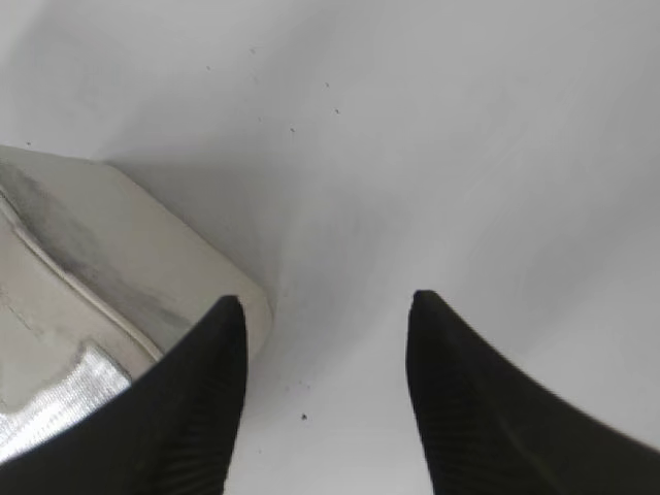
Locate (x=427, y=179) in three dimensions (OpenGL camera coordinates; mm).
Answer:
(58, 30, -306)

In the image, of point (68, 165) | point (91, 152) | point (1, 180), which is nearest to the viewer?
point (1, 180)

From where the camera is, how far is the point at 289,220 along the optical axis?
0.32 metres

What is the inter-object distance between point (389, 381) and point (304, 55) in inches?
8.20

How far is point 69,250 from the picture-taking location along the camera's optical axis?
20.7cm

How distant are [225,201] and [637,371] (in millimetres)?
265

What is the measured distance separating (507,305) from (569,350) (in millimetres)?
43

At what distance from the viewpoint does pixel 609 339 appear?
11.60 inches

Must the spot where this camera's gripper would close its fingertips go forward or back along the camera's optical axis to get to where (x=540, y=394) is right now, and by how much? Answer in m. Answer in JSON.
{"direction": "back", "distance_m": 0.043}

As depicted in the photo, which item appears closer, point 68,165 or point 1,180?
point 1,180

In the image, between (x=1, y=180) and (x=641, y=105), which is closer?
(x=1, y=180)

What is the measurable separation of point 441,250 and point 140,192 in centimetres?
19.1

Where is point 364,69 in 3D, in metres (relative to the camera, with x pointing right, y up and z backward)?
(0.020, 0.097, -0.310)

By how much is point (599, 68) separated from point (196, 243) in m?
0.26

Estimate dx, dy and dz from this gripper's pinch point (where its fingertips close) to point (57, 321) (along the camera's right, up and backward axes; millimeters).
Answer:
(-105, -10, -77)

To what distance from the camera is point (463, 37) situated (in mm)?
302

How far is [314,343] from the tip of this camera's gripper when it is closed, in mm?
203

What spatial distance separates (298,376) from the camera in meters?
0.32

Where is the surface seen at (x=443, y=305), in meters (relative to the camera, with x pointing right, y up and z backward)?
(0.024, -0.017, -0.109)

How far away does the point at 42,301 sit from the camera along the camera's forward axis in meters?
0.20

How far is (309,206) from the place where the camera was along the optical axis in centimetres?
31.7

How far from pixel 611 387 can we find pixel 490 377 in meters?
0.26

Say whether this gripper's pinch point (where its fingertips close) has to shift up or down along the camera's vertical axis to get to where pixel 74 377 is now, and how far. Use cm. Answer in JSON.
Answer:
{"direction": "down", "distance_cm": 3.2}

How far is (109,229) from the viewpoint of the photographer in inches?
9.69

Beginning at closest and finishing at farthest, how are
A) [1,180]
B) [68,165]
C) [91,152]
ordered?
1. [1,180]
2. [68,165]
3. [91,152]

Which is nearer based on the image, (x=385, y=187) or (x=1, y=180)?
(x=1, y=180)

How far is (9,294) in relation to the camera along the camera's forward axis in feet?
0.65
